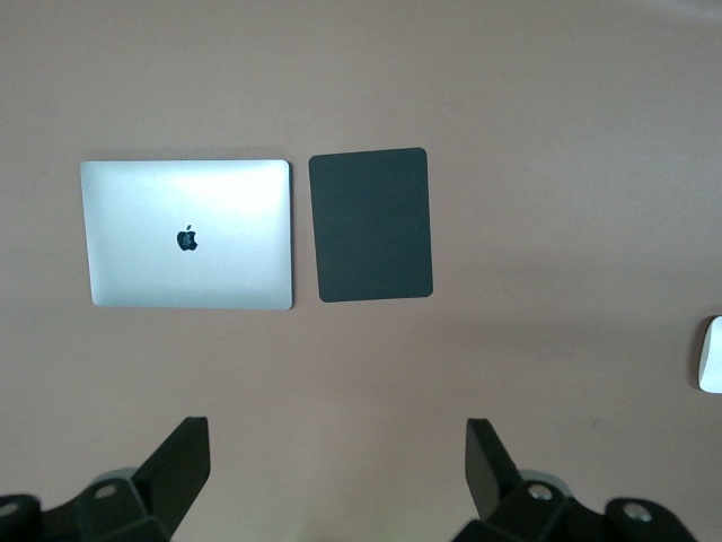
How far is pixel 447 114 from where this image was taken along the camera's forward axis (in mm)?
590

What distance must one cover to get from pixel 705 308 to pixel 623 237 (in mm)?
158

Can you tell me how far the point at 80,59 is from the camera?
0.60 metres

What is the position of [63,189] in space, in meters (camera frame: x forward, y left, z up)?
(0.632, 0.439, 0.127)

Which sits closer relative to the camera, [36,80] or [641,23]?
[641,23]

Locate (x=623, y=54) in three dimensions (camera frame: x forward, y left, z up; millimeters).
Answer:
(568, -339, 289)

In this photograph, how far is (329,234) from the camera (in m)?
0.62

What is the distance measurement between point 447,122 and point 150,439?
0.66m

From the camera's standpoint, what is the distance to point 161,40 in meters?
0.59

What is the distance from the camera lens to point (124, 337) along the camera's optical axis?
662mm

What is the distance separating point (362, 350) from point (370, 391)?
64 mm

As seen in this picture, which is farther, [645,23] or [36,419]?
[36,419]

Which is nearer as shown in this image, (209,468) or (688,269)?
(209,468)

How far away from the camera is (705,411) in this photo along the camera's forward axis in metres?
0.64

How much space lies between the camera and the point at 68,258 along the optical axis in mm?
648

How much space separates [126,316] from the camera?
657mm

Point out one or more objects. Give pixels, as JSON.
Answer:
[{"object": "mouse", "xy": [710, 356]}]

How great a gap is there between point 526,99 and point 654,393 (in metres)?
0.46
